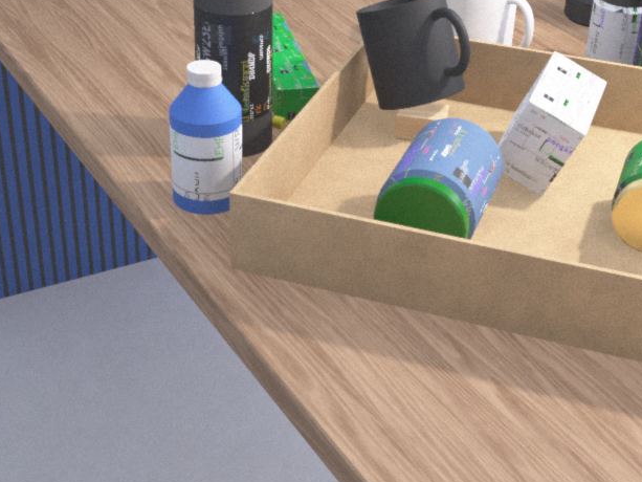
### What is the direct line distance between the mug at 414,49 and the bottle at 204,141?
0.245 m

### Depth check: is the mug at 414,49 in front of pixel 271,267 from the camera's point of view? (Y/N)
N

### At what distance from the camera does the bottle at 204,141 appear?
1.071 m

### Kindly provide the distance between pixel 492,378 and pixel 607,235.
0.246 m

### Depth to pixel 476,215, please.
1.016 m

